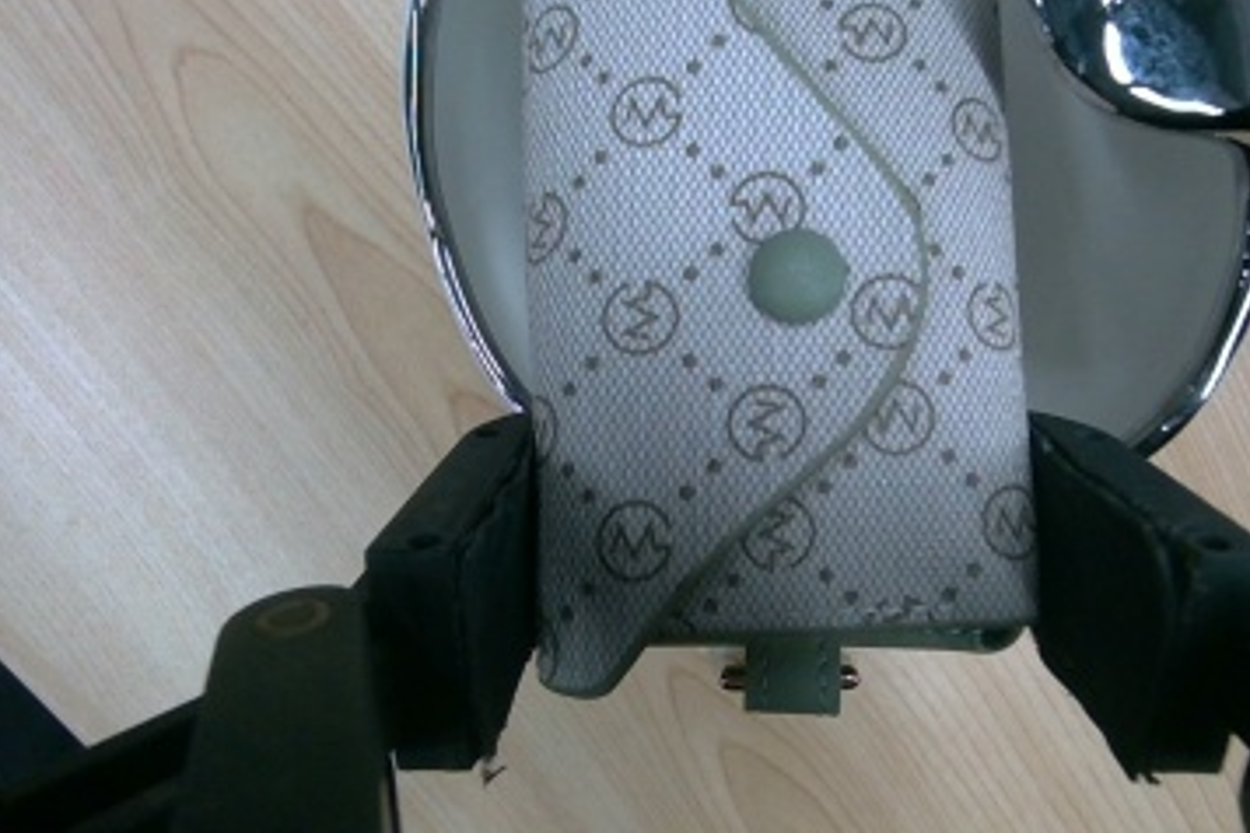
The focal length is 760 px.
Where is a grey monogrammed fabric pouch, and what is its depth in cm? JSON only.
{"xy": [782, 407], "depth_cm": 8.2}
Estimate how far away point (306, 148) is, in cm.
18.1
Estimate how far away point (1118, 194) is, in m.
0.112
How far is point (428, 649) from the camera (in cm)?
6.8
